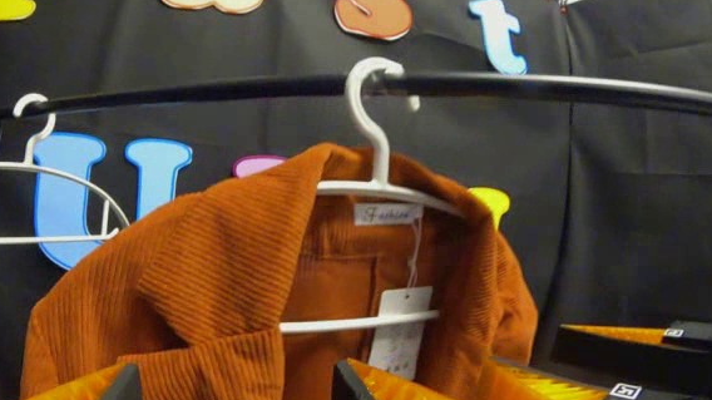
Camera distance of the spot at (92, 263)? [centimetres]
I'd say 17.5 cm.
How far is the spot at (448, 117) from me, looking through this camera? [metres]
Depth: 0.898 m.
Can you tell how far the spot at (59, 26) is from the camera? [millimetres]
The depth is 589 mm.
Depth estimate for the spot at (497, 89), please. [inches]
Depth: 9.3 in.
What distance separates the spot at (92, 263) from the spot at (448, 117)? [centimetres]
84.4 cm or so.
